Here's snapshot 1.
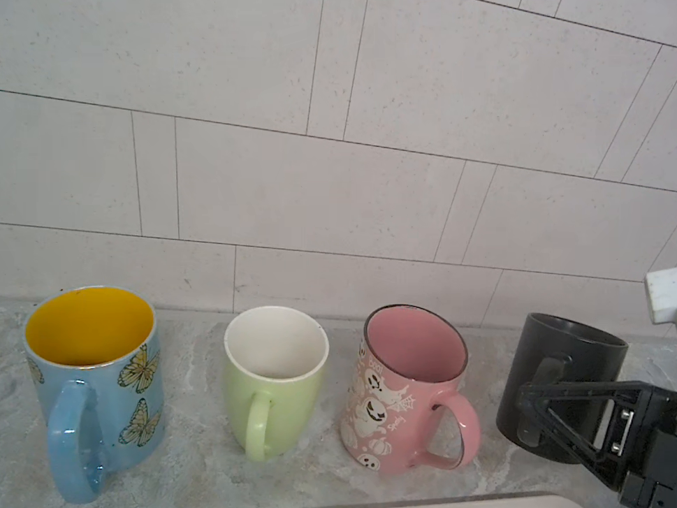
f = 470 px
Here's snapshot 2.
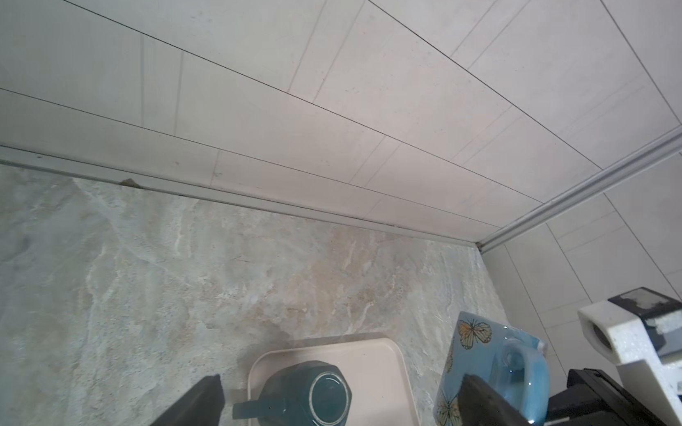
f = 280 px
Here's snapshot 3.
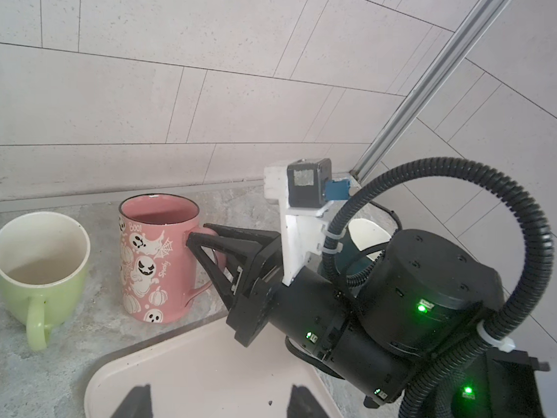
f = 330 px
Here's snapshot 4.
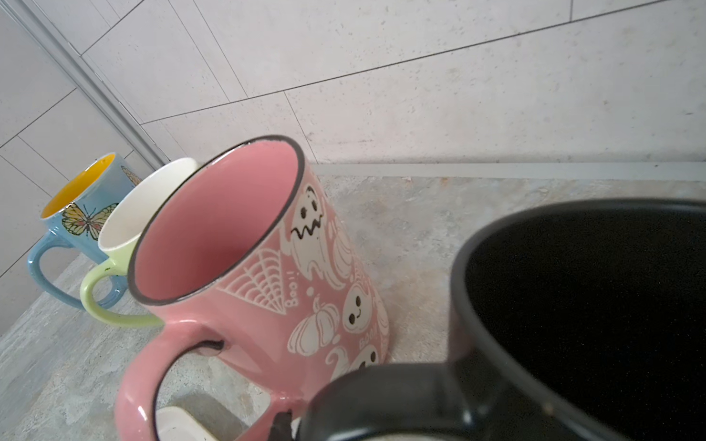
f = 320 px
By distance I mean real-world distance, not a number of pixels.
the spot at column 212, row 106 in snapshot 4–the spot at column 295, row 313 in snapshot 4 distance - 388 mm
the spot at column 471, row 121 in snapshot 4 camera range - 275 mm
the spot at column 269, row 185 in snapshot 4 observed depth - 154 mm
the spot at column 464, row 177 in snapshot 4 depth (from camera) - 259 mm
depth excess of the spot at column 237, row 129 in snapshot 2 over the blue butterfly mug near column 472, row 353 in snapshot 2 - 144 mm
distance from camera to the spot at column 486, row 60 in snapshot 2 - 391 mm
